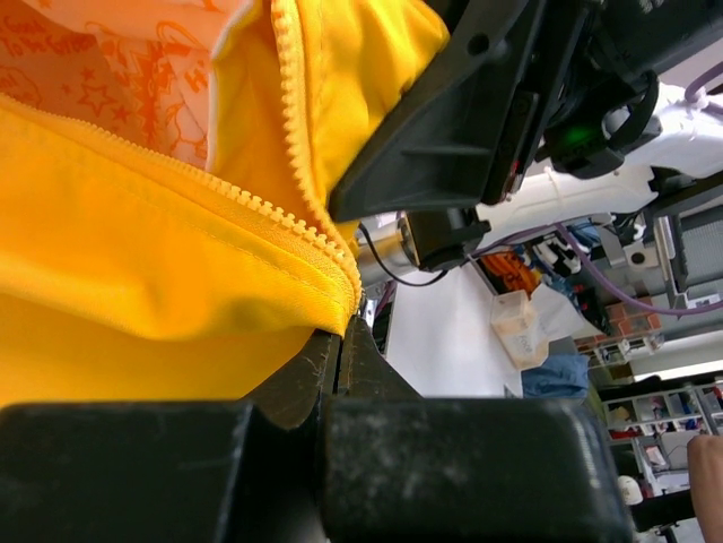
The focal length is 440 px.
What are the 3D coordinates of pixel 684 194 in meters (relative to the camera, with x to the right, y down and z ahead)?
(0.331, -0.081, 0.456)

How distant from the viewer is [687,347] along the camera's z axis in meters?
4.38

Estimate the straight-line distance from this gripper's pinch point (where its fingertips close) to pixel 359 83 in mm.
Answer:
83

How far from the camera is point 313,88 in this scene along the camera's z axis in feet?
0.44

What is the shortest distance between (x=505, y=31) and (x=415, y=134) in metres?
0.05

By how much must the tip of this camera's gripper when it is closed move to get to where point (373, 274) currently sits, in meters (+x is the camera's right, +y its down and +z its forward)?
(0.016, -0.016, 0.385)

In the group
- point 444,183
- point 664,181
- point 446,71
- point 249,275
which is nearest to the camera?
point 249,275

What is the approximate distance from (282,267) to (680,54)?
239 millimetres

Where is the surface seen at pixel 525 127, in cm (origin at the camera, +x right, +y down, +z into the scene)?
(6.8, -6.2, 18.8)

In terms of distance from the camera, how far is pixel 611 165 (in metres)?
0.30

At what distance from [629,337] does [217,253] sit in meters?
5.40

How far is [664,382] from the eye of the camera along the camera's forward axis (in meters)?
4.23

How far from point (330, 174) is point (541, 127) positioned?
10.4 cm

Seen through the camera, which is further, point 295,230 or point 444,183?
point 444,183

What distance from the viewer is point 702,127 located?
35.8 cm

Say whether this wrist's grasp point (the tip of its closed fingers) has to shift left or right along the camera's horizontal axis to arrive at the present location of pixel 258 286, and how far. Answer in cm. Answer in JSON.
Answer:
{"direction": "left", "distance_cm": 2.2}

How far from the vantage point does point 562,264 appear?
1.01 m

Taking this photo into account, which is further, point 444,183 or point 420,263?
point 420,263

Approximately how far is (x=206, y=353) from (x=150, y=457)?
115mm

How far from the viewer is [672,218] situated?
62.9cm

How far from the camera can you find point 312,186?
14.1 cm

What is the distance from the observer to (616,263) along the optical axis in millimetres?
865

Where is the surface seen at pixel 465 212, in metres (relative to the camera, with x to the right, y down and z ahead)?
(0.105, -0.062, 0.463)

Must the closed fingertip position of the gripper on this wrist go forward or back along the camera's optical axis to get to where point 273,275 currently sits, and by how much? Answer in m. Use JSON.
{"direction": "back", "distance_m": 0.029}

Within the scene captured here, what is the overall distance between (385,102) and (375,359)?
0.328ft

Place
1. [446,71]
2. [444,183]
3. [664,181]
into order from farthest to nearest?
[664,181], [444,183], [446,71]

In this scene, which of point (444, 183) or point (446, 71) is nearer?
point (446, 71)
